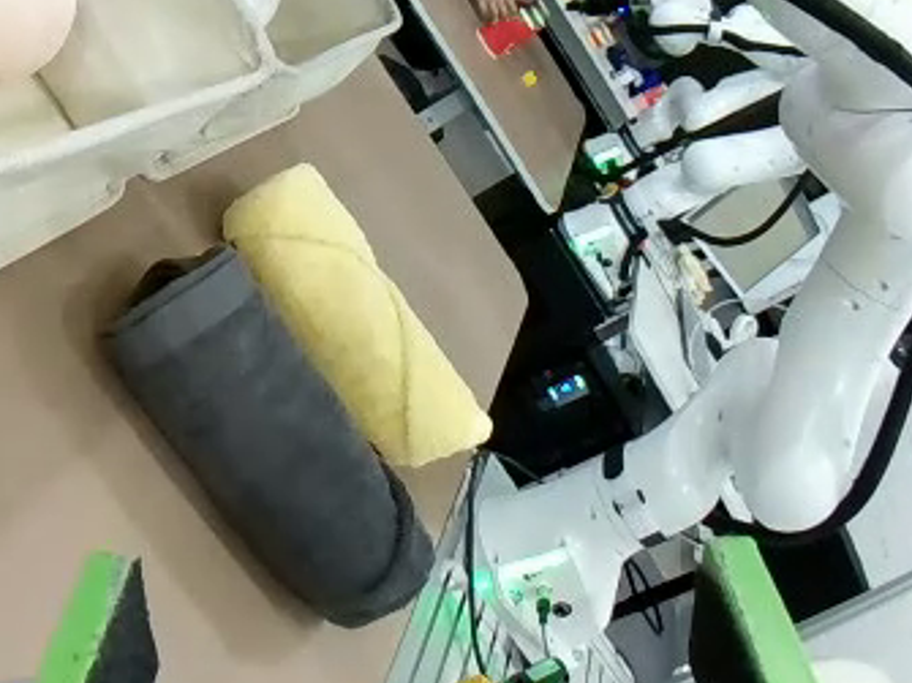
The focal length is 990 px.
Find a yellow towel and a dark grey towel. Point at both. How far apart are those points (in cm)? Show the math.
Yellow towel: at (292, 229), depth: about 61.4 cm
Dark grey towel: at (208, 357), depth: about 46.6 cm
Offset across the image: about 7.5 cm
Depth offset = 61.4 - 46.6 = 14.8 cm
Distance = sqrt(offset across the image^2 + depth offset^2) = sqrt(7.5^2 + 14.8^2) = 16.6 cm
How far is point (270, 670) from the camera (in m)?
0.477
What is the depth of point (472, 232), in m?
1.091
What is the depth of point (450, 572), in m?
0.982
